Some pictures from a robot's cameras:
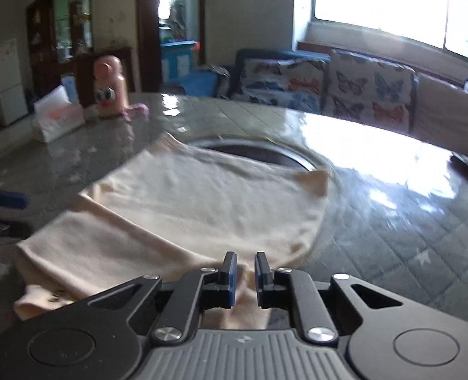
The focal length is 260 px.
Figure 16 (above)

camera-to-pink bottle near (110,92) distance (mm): 553
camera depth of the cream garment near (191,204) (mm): 302
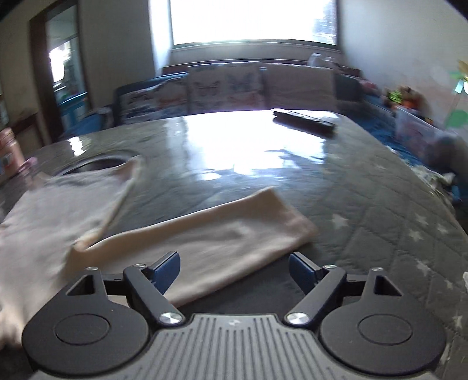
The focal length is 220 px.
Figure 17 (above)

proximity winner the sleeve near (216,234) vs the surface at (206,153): sleeve near (216,234)
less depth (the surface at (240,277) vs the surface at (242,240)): surface at (240,277)
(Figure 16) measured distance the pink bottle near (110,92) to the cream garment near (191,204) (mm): 439
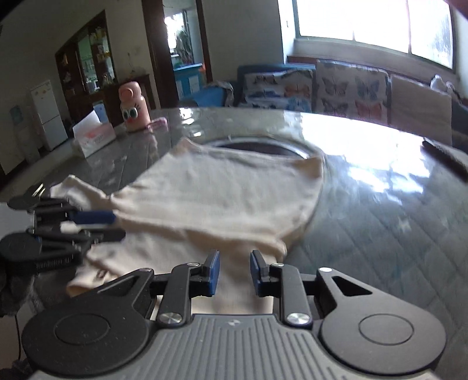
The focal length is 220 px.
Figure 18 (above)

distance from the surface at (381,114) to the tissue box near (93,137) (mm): 1802
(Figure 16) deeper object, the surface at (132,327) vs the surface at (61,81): surface at (61,81)
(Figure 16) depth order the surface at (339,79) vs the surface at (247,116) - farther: surface at (339,79)
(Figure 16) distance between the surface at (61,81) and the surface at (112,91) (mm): 4153
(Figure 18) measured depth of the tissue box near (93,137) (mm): 504
